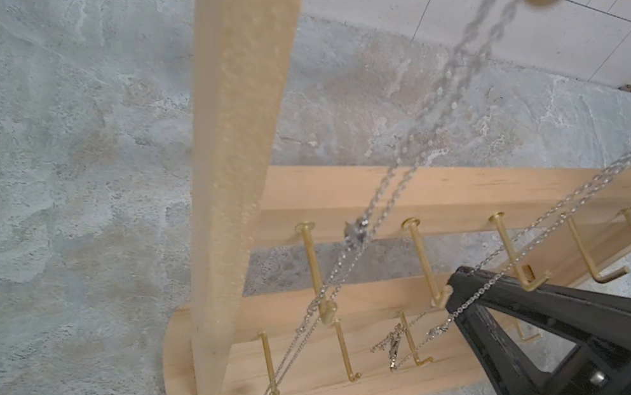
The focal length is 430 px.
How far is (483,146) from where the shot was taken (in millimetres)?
458

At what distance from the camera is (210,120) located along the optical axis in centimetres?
9.2

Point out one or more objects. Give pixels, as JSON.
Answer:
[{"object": "necklace", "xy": [435, 103]}]

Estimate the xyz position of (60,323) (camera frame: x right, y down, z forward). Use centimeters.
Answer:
(-14.8, 7.1, 25.8)

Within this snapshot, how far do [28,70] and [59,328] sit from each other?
190mm

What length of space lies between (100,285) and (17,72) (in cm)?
16.8

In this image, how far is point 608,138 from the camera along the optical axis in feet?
1.781

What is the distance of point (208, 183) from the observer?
0.337 feet

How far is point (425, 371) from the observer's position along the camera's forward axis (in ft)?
0.926

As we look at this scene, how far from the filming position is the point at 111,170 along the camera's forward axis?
32.4 cm

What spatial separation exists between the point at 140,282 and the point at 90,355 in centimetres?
5.0

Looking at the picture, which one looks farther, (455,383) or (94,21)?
(94,21)

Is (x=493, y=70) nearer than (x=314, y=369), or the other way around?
(x=314, y=369)

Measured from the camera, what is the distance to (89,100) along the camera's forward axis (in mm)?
353

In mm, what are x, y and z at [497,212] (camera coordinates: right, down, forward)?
(69, 6, 158)

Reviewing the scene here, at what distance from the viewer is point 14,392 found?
0.233 meters

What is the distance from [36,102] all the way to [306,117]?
7.81 inches

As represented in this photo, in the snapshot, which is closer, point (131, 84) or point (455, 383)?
point (455, 383)
